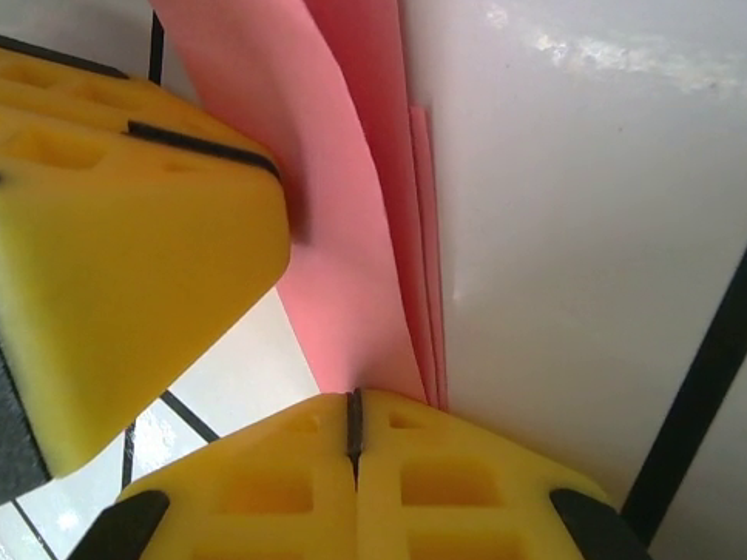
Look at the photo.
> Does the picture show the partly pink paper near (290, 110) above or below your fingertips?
The partly pink paper near (290, 110) appears above the fingertips in the picture.
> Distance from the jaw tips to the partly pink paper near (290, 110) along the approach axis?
Estimated 1.5cm.
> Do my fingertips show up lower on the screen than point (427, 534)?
No.
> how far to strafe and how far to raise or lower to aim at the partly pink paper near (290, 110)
Needs 1.0cm to the left and 4.5cm up to point at the partly pink paper near (290, 110).
